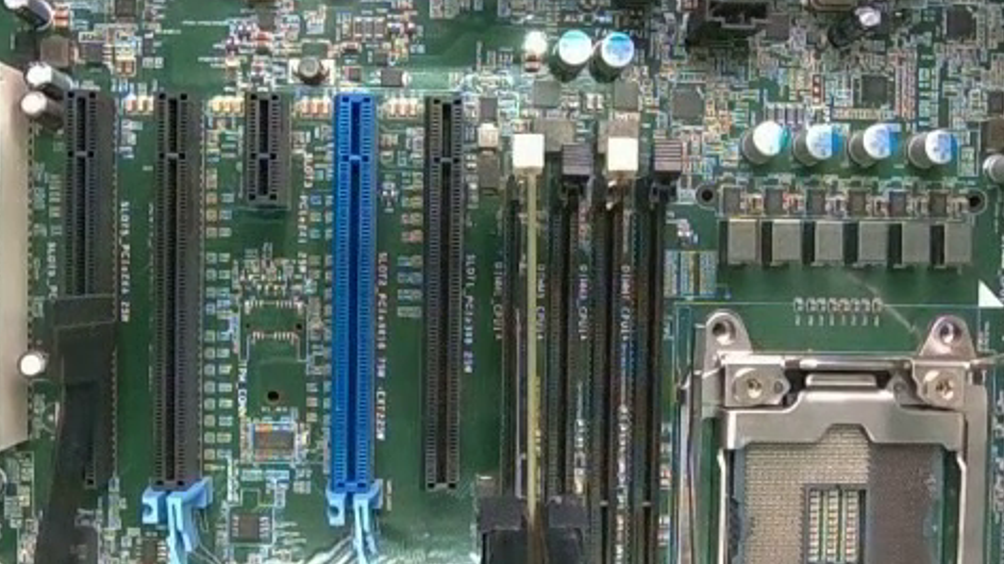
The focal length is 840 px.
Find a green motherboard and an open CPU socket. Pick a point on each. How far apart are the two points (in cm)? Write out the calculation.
Green motherboard: at (288, 77), depth ~ 19.9 cm
Open CPU socket: at (837, 516), depth ~ 20.3 cm
Gap in the image plane ~ 16.9 cm
Depth gap = 20.3 - 19.9 = 0.4 cm
Distance = sqrt(gap in the image plane**2 + depth gap**2) = sqrt(16.9**2 + 0.4**2) = 16.9 cm
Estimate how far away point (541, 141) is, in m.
0.183
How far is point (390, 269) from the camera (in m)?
0.200
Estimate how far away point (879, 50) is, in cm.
20.4
